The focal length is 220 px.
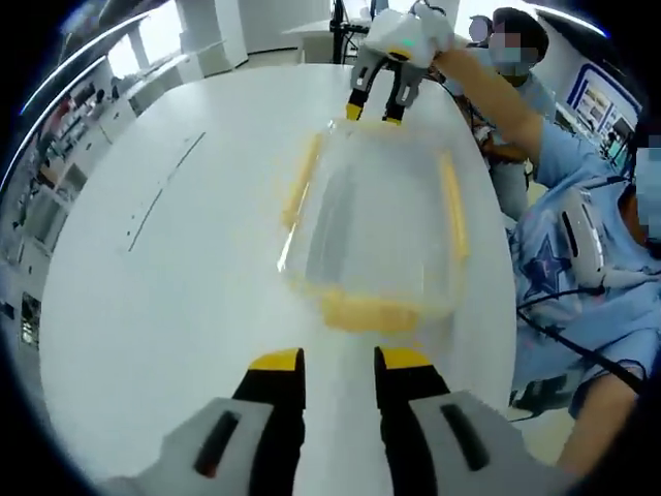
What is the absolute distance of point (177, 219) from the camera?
0.25 meters

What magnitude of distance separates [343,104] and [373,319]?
0.40 meters

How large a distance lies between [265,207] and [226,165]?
0.12 meters

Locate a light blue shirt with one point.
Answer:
[544, 265]

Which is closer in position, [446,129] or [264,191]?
[264,191]

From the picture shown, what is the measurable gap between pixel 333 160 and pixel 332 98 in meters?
0.22

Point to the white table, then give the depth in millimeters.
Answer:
(155, 258), 225 millimeters

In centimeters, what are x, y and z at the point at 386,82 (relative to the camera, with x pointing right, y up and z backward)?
(13.8, 44.4, -45.4)

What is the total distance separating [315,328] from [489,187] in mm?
331

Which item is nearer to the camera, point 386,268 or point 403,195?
point 386,268

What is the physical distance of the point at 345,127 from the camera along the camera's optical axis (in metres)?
0.33

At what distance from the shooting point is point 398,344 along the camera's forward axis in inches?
7.39

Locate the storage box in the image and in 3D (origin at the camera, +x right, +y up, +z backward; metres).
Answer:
(377, 222), at (0.048, 0.028, -0.247)

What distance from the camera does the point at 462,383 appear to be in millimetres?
164

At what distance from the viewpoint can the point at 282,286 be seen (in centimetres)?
21.3

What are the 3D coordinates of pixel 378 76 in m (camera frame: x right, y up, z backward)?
(0.121, 0.482, -0.473)

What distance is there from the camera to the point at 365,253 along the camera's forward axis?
23.0 cm

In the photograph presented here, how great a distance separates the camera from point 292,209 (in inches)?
10.07

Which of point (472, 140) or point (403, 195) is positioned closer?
point (403, 195)

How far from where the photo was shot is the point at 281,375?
8.2 cm
